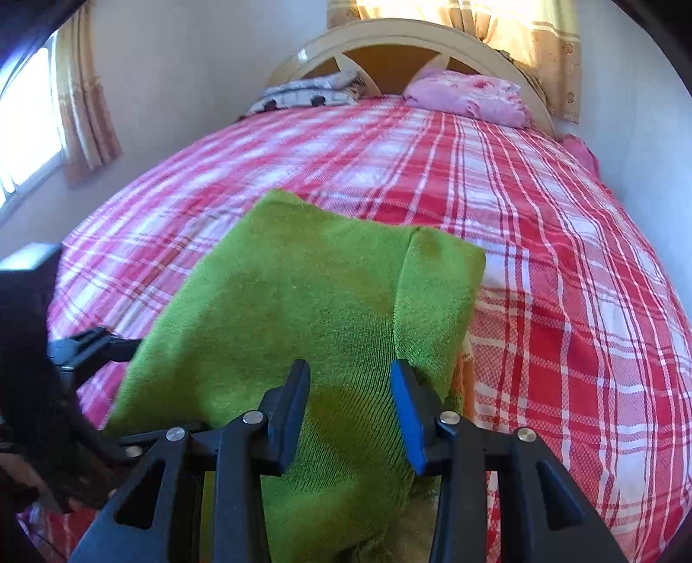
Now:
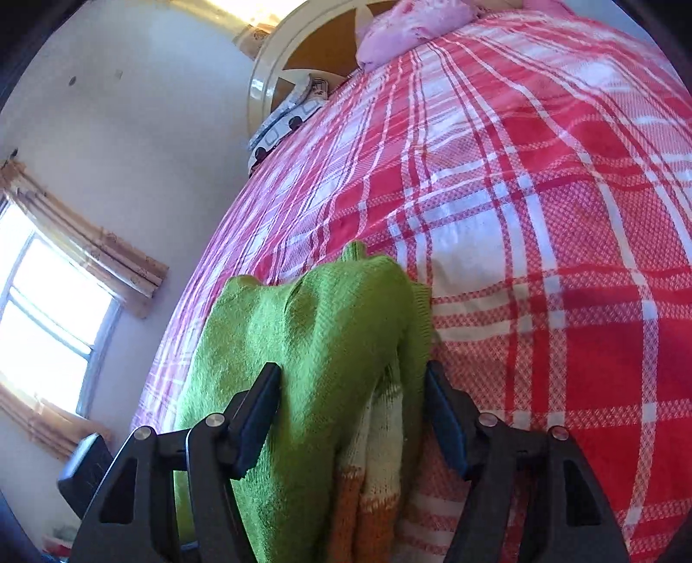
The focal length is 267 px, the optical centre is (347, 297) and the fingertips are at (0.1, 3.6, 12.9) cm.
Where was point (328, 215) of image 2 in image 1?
[378, 197]
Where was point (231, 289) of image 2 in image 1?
[288, 198]
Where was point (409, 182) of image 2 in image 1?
[449, 214]
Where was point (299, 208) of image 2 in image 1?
[334, 175]
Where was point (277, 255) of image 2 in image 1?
[314, 198]
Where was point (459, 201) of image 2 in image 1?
[485, 242]
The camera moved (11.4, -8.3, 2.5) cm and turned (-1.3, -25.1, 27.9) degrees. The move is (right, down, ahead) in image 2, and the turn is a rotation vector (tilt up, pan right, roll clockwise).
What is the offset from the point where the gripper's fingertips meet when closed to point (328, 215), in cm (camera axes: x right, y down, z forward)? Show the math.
Same point in image 1: (378, 197)
Lens distortion: small
Corrected for the turn = (378, 197) rotated by (1.3, 25.1, -27.9) degrees = (444, 145)
Parallax in x = 444 - 328 = 116 px
Pixels from centre = 444 - 347 = 97 px
Depth = (focal length · move right - pixels from centre · move ahead) / parallax = (267 · 11.4 - 97 · 2.5) / 116 = (3043.8 - 242.5) / 116 = 2801.3 / 116 = 24.1 cm
Right of the camera ≈ -1.8 cm
Down from the camera ≈ -7.6 cm
From the fingertips = (right, down, depth) - fingertips = (-1.8, -7.6, 24.1) - (0.1, 3.6, 12.9) = (-1.9, -11.2, 11.2) cm
Is that point where the fingertips would close? no
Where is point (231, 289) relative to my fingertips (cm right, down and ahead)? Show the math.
Same point in image 1: (288, 198)
Lens distortion: small
Corrected for the turn = (288, 198) rotated by (1.3, 25.1, -27.9) degrees = (362, 205)
Parallax in x = 362 - 231 = 131 px
Pixels from centre = 362 - 347 = 15 px
Depth = (focal length · move right - pixels from centre · move ahead) / parallax = (267 · 11.4 - 15 · 2.5) / 131 = (3043.8 - 37.5) / 131 = 3006.3 / 131 = 22.9 cm
Right of the camera ≈ -10.7 cm
Down from the camera ≈ -0.7 cm
From the fingertips = (right, down, depth) - fingertips = (-10.7, -0.7, 22.9) - (0.1, 3.6, 12.9) = (-10.8, -4.3, 10.0) cm
Is that point where the fingertips would close? no
